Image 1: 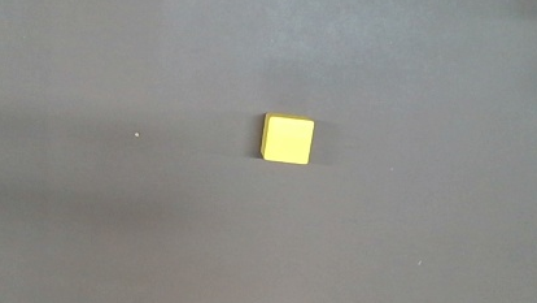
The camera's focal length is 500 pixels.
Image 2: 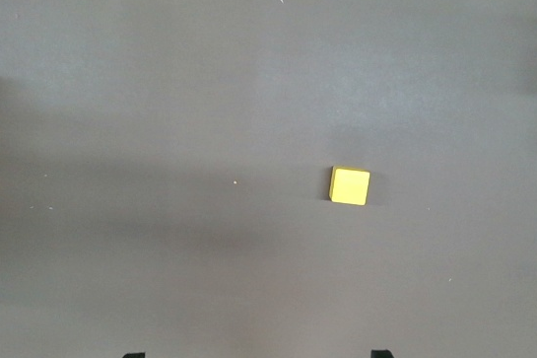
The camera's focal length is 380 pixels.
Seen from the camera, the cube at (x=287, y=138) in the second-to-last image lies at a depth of 555 millimeters.
